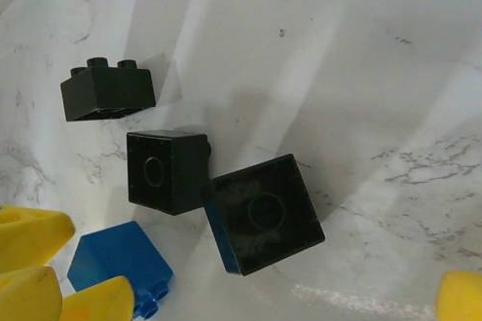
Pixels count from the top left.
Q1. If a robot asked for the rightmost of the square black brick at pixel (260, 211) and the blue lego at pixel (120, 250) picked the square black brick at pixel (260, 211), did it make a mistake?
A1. no

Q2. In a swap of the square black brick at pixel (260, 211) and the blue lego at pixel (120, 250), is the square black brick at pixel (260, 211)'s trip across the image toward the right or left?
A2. left

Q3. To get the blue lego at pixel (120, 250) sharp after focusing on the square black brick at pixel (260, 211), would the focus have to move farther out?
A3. yes

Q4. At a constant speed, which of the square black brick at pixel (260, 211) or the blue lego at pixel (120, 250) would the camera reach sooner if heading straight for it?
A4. the square black brick

